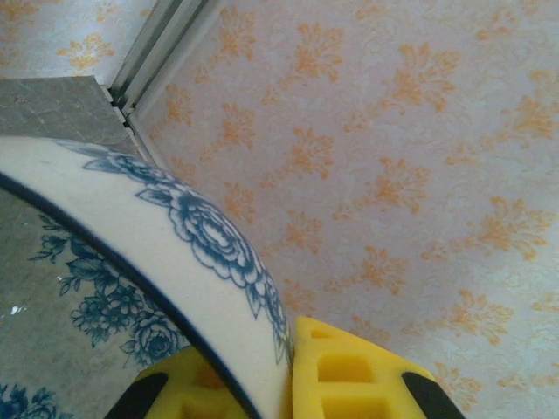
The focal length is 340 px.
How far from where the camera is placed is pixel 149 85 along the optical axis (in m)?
0.422

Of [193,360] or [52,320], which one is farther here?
[52,320]

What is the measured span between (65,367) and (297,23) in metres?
0.308

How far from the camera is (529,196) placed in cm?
26.1

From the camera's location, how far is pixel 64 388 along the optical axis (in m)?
0.108

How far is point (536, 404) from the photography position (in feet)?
1.029

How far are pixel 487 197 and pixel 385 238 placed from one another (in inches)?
3.85

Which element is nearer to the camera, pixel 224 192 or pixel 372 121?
pixel 372 121

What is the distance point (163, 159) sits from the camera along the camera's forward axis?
18.55 inches

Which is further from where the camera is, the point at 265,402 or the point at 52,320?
the point at 52,320

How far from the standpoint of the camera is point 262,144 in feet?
1.240

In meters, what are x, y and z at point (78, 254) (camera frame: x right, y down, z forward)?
(-0.068, 0.016, 0.112)

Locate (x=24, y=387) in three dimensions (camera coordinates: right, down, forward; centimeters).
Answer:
(-8.2, 5.7, 10.7)

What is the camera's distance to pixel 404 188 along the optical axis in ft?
1.019

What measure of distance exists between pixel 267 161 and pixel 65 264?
0.286m

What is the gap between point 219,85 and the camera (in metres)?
0.380

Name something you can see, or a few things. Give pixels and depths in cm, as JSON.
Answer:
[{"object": "blue-flowered bowl", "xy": [175, 218], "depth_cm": 5.8}]

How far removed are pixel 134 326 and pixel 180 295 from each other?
0.075 m
